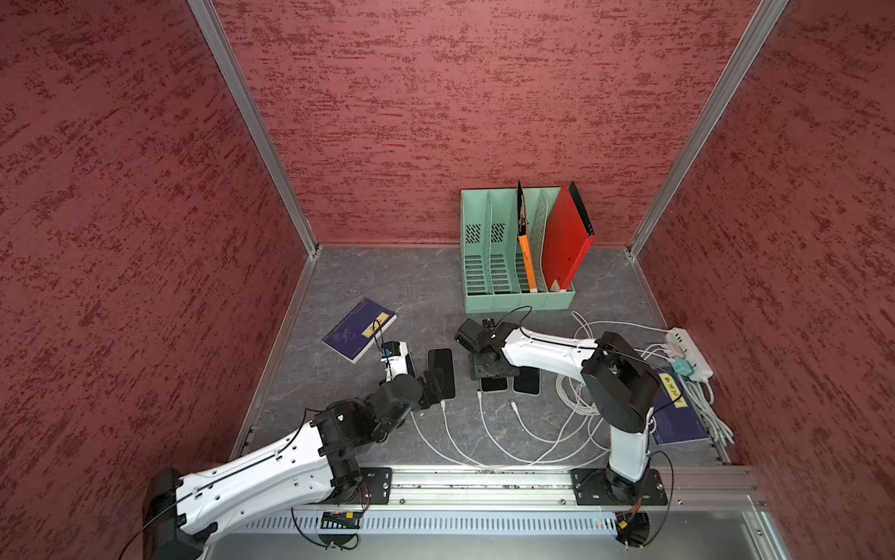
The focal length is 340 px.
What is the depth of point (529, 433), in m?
0.824
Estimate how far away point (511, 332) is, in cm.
66.6
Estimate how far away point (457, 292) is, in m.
1.112
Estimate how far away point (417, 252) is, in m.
1.219
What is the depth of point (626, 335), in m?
1.014
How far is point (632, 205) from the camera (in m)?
1.128
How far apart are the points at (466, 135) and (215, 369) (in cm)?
85.8
